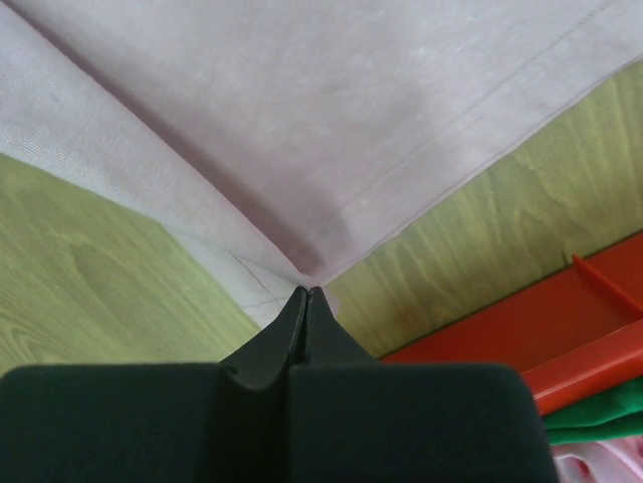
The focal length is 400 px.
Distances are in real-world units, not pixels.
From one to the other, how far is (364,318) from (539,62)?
0.15 meters

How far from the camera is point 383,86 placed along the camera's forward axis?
0.561 feet

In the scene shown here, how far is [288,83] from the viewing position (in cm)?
16.9

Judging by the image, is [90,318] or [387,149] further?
[90,318]

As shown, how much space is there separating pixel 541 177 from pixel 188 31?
175 mm

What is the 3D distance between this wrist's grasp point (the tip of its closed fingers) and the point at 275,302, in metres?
0.06

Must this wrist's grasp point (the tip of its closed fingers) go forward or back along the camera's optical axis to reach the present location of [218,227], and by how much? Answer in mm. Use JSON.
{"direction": "forward", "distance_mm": 31}

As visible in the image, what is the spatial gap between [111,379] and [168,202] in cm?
15.6

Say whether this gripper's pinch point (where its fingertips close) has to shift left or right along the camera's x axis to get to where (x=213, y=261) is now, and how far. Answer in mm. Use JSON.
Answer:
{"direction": "left", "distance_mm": 51}

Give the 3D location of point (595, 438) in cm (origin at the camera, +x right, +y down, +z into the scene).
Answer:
(9.9, 7.1, 14.3)

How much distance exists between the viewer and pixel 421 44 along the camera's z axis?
0.16 metres

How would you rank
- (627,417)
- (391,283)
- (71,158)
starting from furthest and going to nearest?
(391,283), (71,158), (627,417)

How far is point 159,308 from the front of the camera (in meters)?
0.22

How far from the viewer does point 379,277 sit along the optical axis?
0.22 metres

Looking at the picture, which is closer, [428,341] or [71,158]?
[71,158]

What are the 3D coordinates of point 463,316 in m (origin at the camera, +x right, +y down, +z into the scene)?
(0.082, 0.043, 0.231)

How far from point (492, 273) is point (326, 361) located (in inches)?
6.55

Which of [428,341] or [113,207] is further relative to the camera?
[428,341]

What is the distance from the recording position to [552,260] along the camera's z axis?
0.22 m

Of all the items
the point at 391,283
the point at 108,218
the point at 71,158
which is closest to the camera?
the point at 71,158

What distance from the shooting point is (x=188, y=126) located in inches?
6.89

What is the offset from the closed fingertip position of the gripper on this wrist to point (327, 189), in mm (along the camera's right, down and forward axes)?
(7, -46, 43)

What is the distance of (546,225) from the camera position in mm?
206

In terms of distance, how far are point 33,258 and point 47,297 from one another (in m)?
0.02

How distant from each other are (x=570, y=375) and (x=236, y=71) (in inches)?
7.12

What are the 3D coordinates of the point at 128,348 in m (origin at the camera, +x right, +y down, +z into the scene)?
(-0.116, 0.062, 0.231)

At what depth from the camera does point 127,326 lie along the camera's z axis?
224 millimetres
